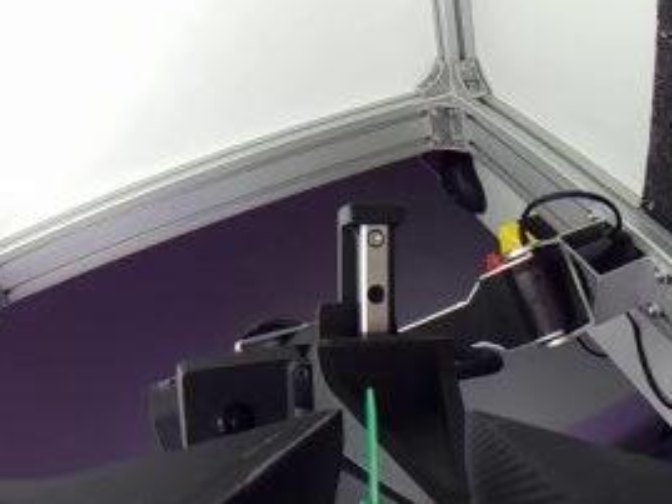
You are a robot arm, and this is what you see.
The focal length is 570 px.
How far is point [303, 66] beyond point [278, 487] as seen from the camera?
The gap is 24.7 in.
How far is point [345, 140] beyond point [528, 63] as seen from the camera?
The gap is 5.8 in.
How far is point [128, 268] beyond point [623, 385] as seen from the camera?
The gap is 29.7 in.
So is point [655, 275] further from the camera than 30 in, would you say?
Nope
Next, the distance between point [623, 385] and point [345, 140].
Roughly 46.6 in.
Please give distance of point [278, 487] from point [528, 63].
About 24.0 in, straight-line.
